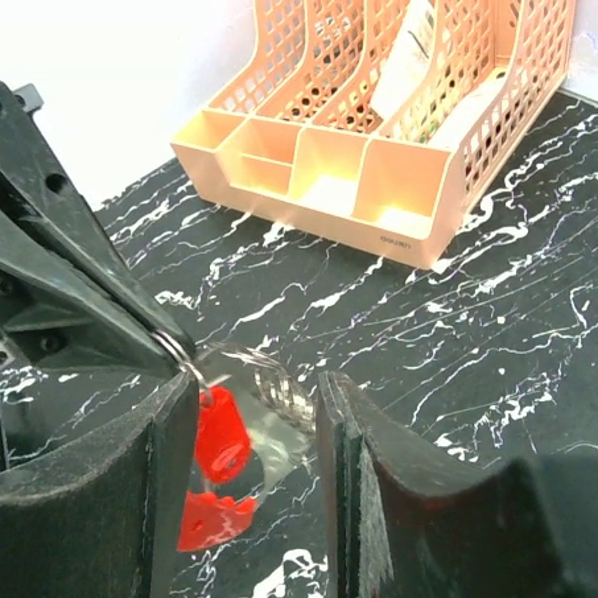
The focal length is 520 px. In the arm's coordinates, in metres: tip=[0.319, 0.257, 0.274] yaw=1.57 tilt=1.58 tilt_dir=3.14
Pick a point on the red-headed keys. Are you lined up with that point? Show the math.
Red-headed keys: at (219, 428)
Going straight down, the gripper lands at: (387, 588)
Error right in the picture ≈ -0.024 m
Error up in the picture ≈ 0.003 m
Picture right, in the arm's axes = (cos(yaw), sin(yaw)) = (cos(1.57), sin(1.57)) = (0.001, 1.000)
Picture up, in the arm's axes = (-sin(yaw), cos(yaw)) = (-1.000, 0.001)
Move = error right × picture right + error up × picture up = -0.024 × (0.001, 1.000) + 0.003 × (-1.000, 0.001) = (-0.003, -0.024) m
Target = tip + move = (0.319, 0.257) + (-0.003, -0.024) = (0.316, 0.233) m
Distance to move = √((-0.003)² + (-0.024)²) = 0.024 m
Lined up (within 0.02 m)? 0.024 ≥ 0.02, so no
